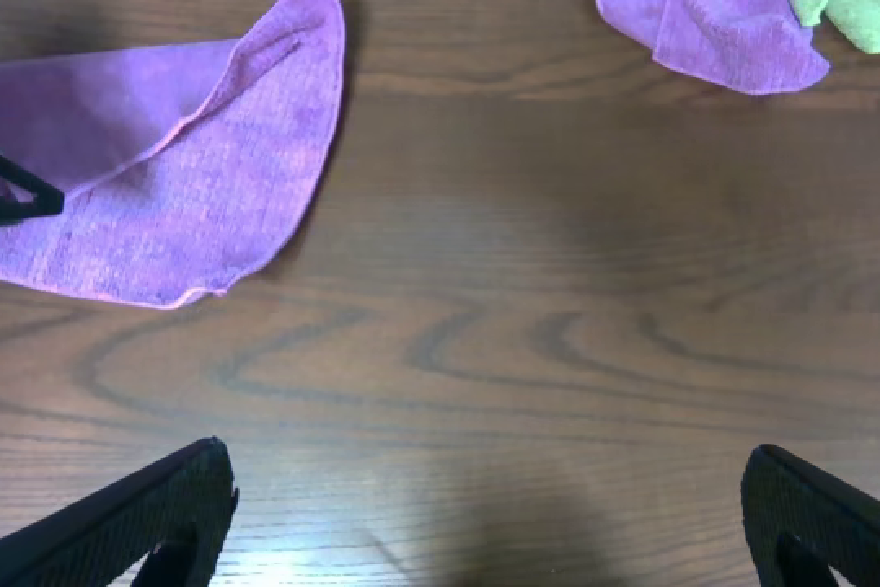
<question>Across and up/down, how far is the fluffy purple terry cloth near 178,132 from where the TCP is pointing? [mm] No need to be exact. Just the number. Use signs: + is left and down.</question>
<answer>[239, -14]</answer>
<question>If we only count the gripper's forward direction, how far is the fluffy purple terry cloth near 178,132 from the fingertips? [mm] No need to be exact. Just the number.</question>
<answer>348</answer>
